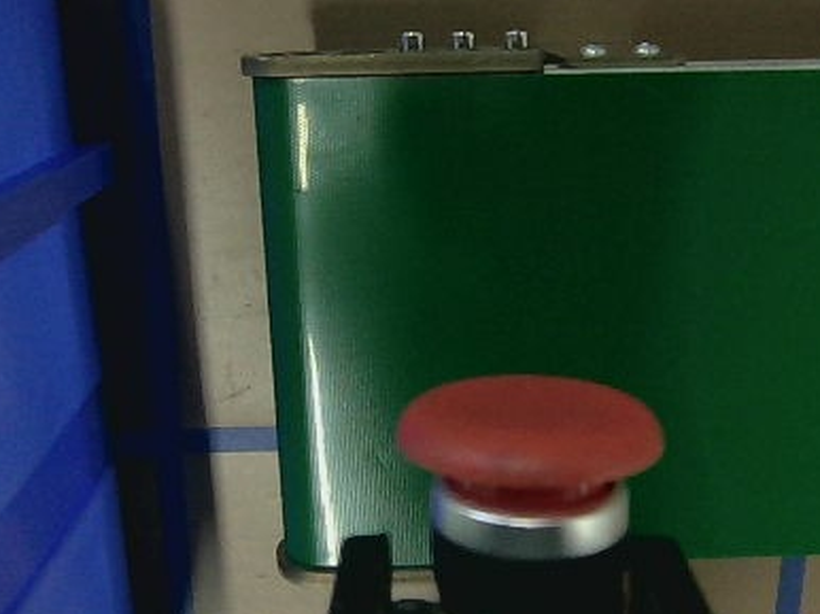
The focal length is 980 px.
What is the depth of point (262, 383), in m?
0.361
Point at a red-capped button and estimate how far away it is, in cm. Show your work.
Location: (515, 432)
Edge pixels: (398, 437), (661, 432)
Size in pixels = sqrt((661 - 398)^2 + (437 - 432)^2) = 263 px
True size ≈ 4.1 cm
Depth = focal length * true size / size in pixels = 980 * 4.1 / 263 = 15.3 cm
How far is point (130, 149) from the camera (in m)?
0.337
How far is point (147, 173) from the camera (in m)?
0.339
